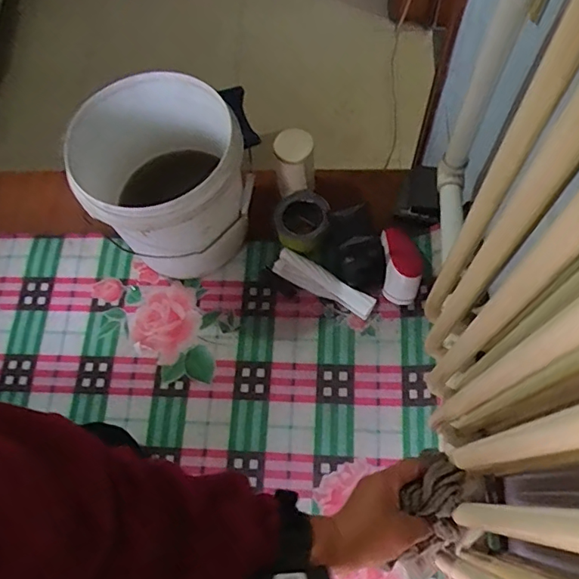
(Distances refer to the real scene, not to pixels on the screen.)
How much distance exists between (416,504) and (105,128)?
0.714 meters

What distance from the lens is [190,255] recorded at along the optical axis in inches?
33.85

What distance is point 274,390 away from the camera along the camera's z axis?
0.876 metres

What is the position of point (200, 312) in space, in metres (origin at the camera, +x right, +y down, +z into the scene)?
(-0.156, 0.040, 0.928)

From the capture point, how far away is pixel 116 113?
31.54 inches

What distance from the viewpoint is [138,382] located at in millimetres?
887

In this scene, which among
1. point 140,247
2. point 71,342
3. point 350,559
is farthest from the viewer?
point 71,342

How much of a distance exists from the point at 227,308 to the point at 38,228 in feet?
1.451

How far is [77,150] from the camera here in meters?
0.884

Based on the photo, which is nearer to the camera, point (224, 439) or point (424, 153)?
point (224, 439)

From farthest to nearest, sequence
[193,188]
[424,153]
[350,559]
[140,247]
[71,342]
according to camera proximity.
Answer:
[424,153]
[71,342]
[140,247]
[193,188]
[350,559]

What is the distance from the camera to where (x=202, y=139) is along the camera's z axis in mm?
945

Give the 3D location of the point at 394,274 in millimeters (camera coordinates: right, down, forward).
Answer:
(170, -25, 851)

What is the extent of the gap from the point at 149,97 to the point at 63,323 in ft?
1.366

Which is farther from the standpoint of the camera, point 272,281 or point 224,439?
point 272,281

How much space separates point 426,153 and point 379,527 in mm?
980

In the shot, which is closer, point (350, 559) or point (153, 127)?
point (350, 559)

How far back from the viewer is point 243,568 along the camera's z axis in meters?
0.410

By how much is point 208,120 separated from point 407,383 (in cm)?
54.8

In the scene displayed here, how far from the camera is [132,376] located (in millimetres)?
891

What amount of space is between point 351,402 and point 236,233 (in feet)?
1.115

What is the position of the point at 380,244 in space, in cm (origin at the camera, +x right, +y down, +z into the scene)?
(15.8, -7.8, 91.6)

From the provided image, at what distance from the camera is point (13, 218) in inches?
40.57
